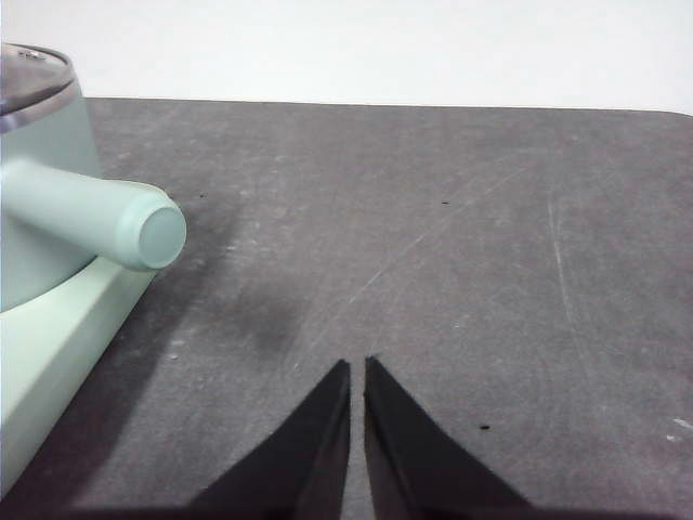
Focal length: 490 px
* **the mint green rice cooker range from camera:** 9.3 inches
